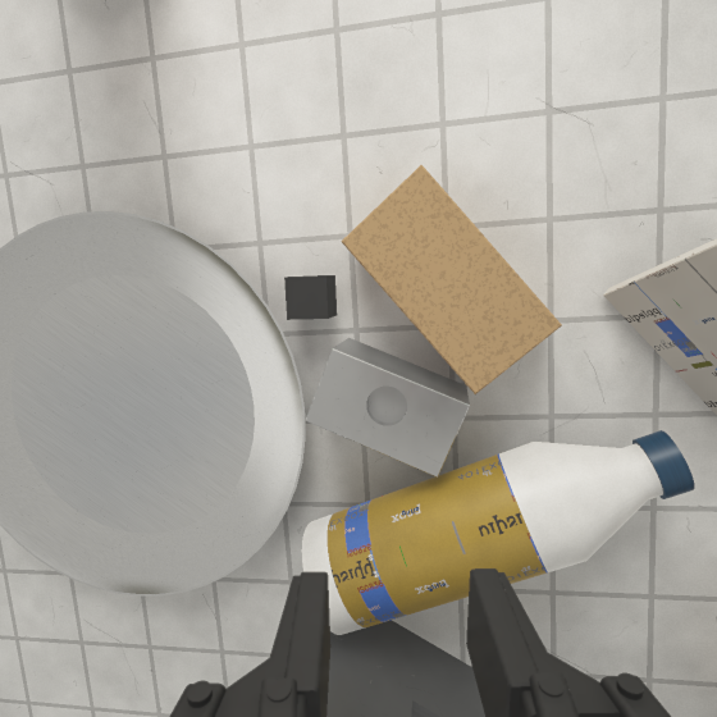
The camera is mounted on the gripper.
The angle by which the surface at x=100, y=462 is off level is 0 deg.
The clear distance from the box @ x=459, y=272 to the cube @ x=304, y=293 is 2 cm.
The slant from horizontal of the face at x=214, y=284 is 20 deg.
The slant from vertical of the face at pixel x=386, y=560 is 67 deg.
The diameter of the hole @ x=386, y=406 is 2 cm.
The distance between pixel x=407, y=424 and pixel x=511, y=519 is 6 cm.
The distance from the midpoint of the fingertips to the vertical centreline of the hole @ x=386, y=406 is 3 cm.
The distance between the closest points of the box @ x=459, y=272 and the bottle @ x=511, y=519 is 4 cm.
